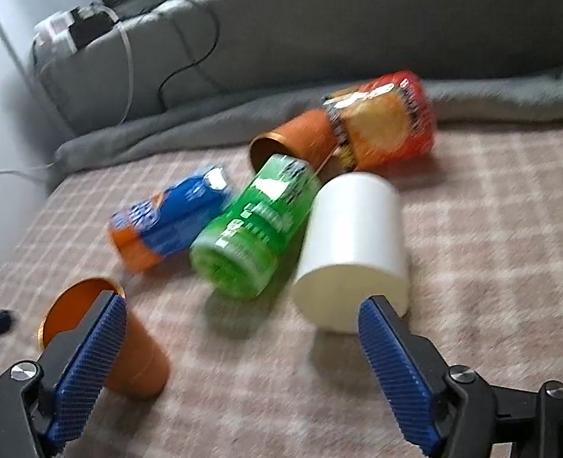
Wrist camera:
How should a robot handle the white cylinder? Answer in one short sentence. Grip it gently around its curved sides so it doesn't roll away.
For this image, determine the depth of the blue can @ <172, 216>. The camera is 12.5 in from the blue can @ <172, 216>.
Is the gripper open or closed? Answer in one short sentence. The gripper is open.
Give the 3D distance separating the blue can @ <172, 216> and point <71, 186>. I get 14.0 in.
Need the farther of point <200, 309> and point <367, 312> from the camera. It's point <200, 309>.
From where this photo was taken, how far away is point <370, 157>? 13.1 in, roughly.
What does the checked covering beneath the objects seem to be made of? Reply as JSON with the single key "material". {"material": "fabric"}
